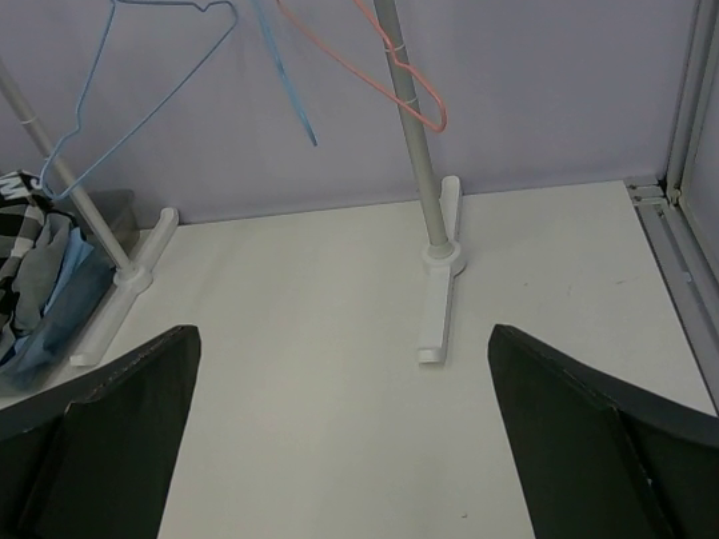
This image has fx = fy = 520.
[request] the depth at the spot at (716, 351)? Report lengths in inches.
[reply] 22.4
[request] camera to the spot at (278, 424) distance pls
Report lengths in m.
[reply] 0.610
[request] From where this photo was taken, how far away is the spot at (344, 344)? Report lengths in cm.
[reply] 68.0
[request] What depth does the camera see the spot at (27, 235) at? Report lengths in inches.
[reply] 30.2
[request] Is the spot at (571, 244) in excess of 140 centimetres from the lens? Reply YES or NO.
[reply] NO
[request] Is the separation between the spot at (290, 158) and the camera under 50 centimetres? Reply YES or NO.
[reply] NO
